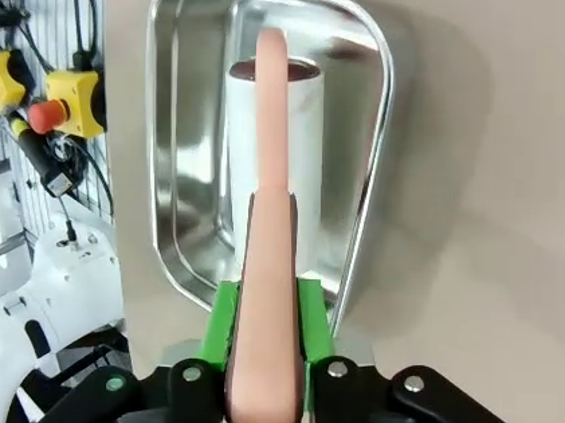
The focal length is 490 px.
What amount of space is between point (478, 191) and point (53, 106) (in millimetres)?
503

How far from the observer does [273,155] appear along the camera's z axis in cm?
15.6

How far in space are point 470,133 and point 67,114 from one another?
500 millimetres

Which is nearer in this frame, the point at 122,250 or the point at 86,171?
the point at 122,250

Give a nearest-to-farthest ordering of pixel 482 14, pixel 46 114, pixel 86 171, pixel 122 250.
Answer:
pixel 482 14, pixel 122 250, pixel 46 114, pixel 86 171

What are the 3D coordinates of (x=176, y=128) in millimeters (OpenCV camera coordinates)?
(-59, -46, 264)

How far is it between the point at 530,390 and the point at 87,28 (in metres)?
0.61

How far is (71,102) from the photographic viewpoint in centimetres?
55.1

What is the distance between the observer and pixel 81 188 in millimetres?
728

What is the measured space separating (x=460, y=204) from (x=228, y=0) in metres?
0.16

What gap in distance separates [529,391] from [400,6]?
21.7cm

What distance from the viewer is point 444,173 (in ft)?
0.74

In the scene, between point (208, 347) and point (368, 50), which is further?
point (368, 50)

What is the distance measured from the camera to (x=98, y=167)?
66.3cm

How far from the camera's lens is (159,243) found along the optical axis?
0.29 m

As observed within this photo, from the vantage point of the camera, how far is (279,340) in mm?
113

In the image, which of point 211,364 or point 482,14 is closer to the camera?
point 211,364

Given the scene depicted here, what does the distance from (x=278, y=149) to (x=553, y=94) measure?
122 mm

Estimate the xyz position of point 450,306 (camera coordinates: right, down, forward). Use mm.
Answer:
(91, 52, 252)

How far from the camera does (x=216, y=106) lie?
0.28 meters

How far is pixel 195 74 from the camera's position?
256 mm

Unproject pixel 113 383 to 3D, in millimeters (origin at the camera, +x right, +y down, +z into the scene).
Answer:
(-37, 38, 100)

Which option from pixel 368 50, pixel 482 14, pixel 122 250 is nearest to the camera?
pixel 482 14
